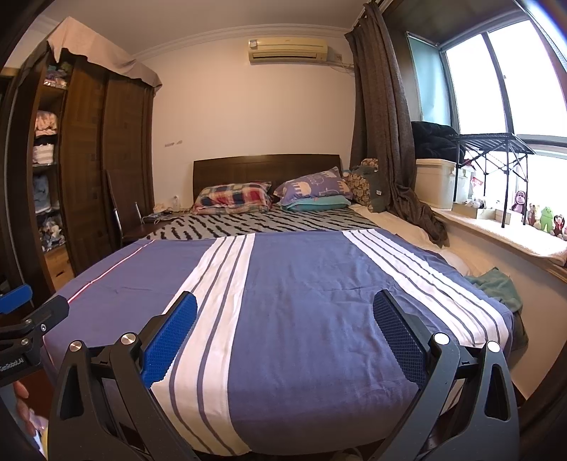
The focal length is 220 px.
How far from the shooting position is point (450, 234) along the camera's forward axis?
3.139 ft

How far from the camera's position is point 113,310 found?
0.438m

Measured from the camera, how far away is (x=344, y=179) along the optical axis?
204.1 cm

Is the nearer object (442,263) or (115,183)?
(442,263)

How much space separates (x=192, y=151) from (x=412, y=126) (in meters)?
2.047

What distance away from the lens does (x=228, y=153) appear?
206.6 cm

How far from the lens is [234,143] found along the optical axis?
6.701 feet

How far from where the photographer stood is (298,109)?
1.967m

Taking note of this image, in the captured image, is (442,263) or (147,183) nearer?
(442,263)

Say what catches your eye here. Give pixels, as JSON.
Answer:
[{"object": "sill", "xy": [520, 238]}]

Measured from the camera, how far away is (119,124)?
4.613 feet

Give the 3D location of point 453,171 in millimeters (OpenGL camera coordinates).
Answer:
(1077, 392, -1030)

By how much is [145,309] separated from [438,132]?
6.165 feet

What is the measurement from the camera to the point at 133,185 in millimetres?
1777

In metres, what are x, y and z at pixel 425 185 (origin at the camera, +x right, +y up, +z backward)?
(0.970, 0.324, -1.241)

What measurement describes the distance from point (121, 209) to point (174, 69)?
1702mm

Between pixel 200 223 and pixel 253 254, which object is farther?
pixel 200 223

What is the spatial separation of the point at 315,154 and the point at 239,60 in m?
1.383
